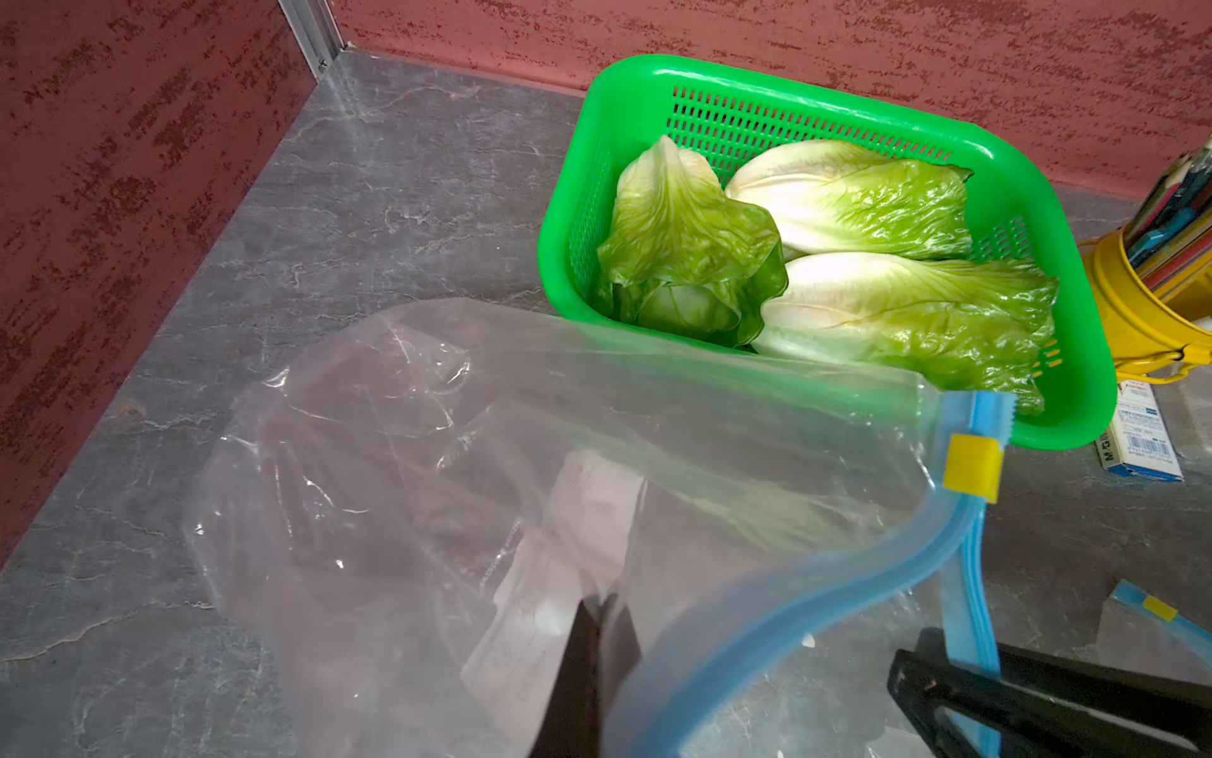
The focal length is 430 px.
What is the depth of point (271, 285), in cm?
35.3
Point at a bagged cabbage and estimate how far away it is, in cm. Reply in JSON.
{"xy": [692, 251], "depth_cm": 26.6}
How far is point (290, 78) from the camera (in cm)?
47.7
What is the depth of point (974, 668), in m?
0.14
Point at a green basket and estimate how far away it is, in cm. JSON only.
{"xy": [726, 112], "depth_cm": 37.4}
